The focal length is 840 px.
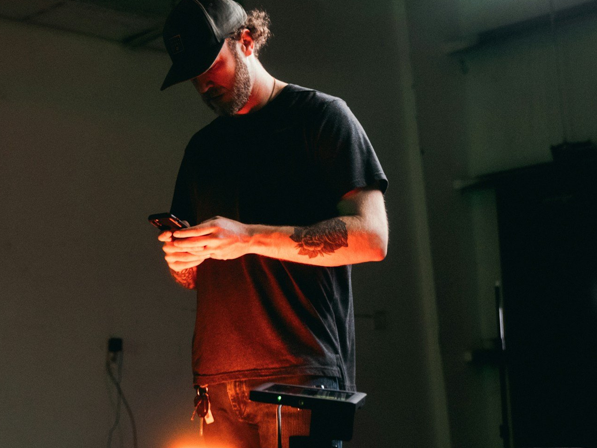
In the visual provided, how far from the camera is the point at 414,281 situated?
19.4ft

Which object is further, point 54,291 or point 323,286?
point 54,291

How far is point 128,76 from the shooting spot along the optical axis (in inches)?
179

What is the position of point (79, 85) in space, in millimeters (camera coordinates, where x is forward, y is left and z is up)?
(4352, 1153, 727)

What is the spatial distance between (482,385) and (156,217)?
4836mm

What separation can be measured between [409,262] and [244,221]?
419 cm

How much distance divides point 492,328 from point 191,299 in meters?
2.41

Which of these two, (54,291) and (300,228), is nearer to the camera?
(300,228)

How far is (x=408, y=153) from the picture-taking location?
19.9 ft

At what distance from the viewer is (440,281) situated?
5948mm

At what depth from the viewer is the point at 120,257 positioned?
14.5 ft

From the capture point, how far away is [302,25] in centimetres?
550

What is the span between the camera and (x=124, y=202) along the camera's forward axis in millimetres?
4469

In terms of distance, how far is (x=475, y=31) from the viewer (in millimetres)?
6278

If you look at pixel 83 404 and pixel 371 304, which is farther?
pixel 371 304

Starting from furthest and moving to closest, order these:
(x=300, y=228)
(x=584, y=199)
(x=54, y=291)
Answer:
(x=584, y=199) → (x=54, y=291) → (x=300, y=228)

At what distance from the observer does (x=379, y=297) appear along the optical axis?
565cm

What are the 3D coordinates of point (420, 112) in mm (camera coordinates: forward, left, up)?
(6084, -888, 810)

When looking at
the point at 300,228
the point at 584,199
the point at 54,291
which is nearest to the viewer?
the point at 300,228

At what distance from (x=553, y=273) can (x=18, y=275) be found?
132 inches

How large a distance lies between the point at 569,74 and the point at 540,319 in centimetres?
168

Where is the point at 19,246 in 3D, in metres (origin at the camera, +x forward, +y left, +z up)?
(4.06, 1.36, -0.11)

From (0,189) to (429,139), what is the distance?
3205mm
